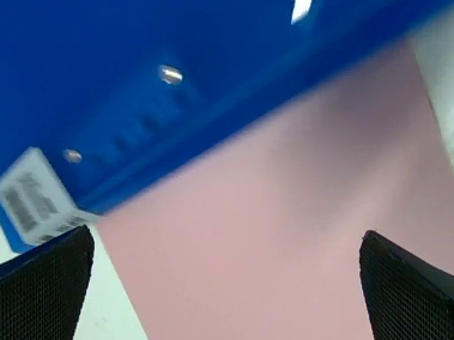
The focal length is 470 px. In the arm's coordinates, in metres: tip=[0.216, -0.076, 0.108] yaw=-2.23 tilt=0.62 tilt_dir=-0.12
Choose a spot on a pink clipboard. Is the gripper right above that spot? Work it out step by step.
Pink clipboard: at (234, 255)
Where the gripper would land: (299, 153)
Offset right in the image ≈ -0.036 m
Offset up in the image ≈ -0.067 m
Image right, in the arm's axes = (cos(yaw), sin(yaw)) = (cos(-2.23), sin(-2.23)) = (-0.612, -0.790)
Image up, in the arm's axes = (-sin(yaw), cos(yaw)) = (0.790, -0.612)
Move = offset right × image right + offset up × image up = -0.036 × (-0.612, -0.790) + (-0.067) × (0.790, -0.612) = (-0.031, 0.069) m
Goal = tip + move = (0.216, -0.076) + (-0.031, 0.069) = (0.185, -0.007) m
Distance to move = √((-0.031)² + 0.069²) = 0.076 m
Lined up (within 0.02 m)? 0.076 ≥ 0.02, so no
